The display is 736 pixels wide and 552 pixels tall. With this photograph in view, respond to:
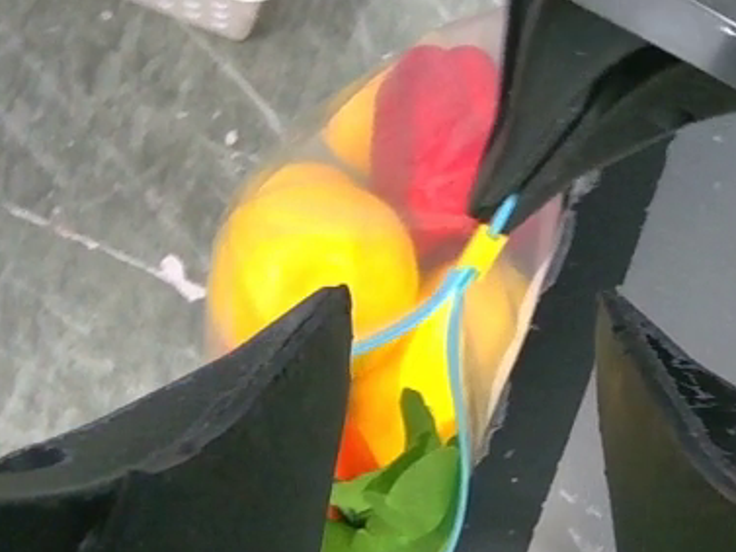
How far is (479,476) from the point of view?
0.492 meters

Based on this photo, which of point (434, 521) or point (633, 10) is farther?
point (434, 521)

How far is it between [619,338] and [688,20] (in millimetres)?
46

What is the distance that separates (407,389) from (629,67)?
11.2cm

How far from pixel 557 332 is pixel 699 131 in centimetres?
17.4

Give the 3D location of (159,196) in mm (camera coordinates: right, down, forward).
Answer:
(-111, -44, 481)

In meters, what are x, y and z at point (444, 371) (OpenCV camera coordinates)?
(0.022, 0.026, 0.232)

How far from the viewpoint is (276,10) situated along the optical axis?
1.643ft

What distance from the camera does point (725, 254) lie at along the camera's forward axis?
0.534 metres

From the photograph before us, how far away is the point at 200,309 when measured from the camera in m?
0.479

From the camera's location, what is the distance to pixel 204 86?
1.607 ft

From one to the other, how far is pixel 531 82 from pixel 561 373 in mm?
351

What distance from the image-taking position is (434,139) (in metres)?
0.305

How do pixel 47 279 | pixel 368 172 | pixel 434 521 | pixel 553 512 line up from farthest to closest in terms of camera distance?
pixel 553 512 > pixel 47 279 > pixel 368 172 > pixel 434 521

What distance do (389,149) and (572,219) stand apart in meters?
0.240

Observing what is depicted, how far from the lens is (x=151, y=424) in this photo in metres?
0.093

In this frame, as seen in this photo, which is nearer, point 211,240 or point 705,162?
point 211,240

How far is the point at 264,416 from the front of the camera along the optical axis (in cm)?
9.8

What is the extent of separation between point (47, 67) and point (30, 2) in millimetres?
37

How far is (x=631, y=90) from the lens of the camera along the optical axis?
165mm

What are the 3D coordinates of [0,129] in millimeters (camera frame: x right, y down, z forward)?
(-189, -78, 470)

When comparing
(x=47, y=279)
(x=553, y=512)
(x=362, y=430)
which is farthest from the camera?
(x=553, y=512)

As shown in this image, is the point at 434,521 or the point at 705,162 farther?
the point at 705,162
